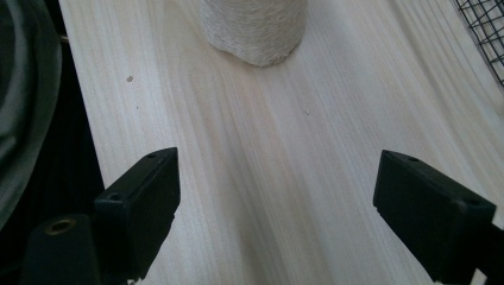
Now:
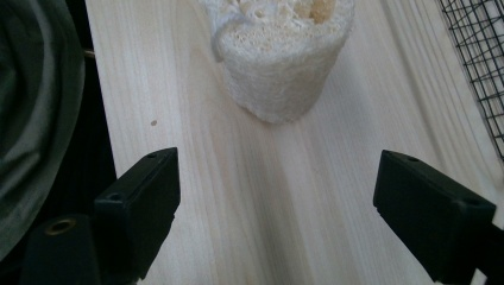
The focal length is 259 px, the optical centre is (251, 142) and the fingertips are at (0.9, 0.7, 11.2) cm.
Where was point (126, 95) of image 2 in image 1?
[98, 53]
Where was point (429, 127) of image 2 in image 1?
[421, 59]
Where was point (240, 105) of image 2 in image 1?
[220, 48]
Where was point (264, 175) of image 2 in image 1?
[252, 121]
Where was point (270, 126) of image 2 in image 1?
[254, 70]
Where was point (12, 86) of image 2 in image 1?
out of view
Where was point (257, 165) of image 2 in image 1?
[243, 113]
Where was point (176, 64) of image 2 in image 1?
[150, 18]
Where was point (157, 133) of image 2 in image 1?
[134, 89]
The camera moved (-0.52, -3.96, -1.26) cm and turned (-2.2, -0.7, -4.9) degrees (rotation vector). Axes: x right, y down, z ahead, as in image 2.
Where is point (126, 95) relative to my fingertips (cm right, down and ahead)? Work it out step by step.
Match in image 1: (98, 53)
Lens distortion: small
With the camera's turn undone = (98, 53) rotated by (2.2, 0.7, 4.9) degrees = (109, 30)
Disparity in y = 30 - 95 = -65 px
Pixels from centre = 30 - 142 = -112 px
Depth = (focal length * move down - pixels from centre * move ahead) / disparity = (259 * (-3.96) - (-112) * (-1.26)) / (-65) = (-1025.64 - 141.12) / (-65) = -1166.76 / (-65) = 18.0 cm
Right of the camera = (x - centre x) * depth / focal length = (126 - 251) * 18.0 / 259 = -8.7 cm
Down from the camera = (y - centre y) * depth / focal length = (95 - 142) * 18.0 / 259 = -3.3 cm
Offset = (right, down, depth) - fingertips = (-8.7, -3.3, 18.0) - (0.9, 0.7, 11.2) = (-9.6, -4.0, 6.8) cm
Between the fingers? no
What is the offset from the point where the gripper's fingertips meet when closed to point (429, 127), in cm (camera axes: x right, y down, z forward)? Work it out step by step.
Match in image 1: (421, 59)
Lens distortion: small
With the camera's turn undone = (421, 59) rotated by (2.2, 0.7, 4.9) degrees = (435, 63)
Disparity in y = 63 - 127 = -64 px
Pixels from centre = 63 - 142 = -79 px
Depth = (focal length * move down - pixels from centre * move ahead) / disparity = (259 * (-3.96) - (-79) * (-1.26)) / (-64) = (-1025.64 - 99.54) / (-64) = -1125.18 / (-64) = 17.6 cm
Right of the camera = (x - centre x) * depth / focal length = (429 - 251) * 17.6 / 259 = 12.1 cm
Down from the camera = (y - centre y) * depth / focal length = (127 - 142) * 17.6 / 259 = -1.0 cm
Offset = (right, down, depth) - fingertips = (12.1, -1.0, 17.6) - (0.9, 0.7, 11.2) = (11.2, -1.7, 6.4) cm
Between the fingers? no
